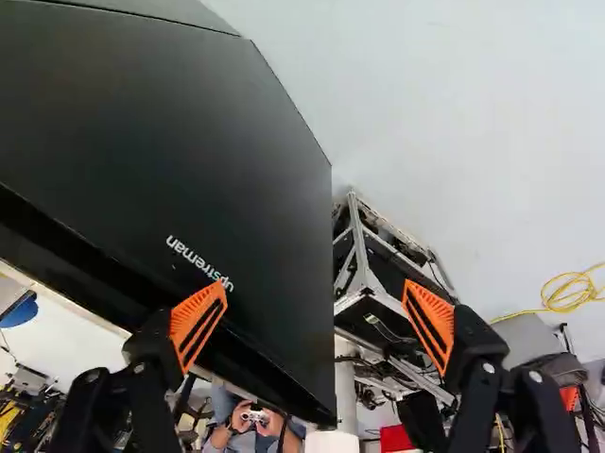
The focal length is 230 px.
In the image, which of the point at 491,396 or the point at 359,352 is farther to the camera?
the point at 359,352

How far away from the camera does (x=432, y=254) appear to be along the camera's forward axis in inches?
40.99

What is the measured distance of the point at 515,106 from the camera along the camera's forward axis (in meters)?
0.72

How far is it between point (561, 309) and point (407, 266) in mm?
1342

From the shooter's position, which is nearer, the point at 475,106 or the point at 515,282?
the point at 475,106

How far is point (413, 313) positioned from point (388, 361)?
0.62 m

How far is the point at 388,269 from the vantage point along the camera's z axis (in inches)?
28.26

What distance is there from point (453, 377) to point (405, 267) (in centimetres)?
68.5

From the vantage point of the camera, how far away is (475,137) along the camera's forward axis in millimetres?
782

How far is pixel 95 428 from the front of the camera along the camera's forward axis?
8.7 centimetres

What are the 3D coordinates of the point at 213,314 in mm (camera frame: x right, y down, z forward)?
(-70, 56, 161)

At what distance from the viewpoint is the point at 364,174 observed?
88.8 centimetres

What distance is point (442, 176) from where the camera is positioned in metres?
0.87

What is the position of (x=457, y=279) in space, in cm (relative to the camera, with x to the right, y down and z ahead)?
(78.0, 23.3, 120.3)

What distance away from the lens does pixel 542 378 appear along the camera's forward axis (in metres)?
0.10

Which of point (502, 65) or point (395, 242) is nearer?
point (502, 65)

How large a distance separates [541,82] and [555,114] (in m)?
0.13

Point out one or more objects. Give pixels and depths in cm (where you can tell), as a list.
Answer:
- yellow cable (569, 292)
- metal-framed cart (364, 260): 55.7 cm
- floor (444, 142): 79.7 cm
- dark fridge door (171, 142)
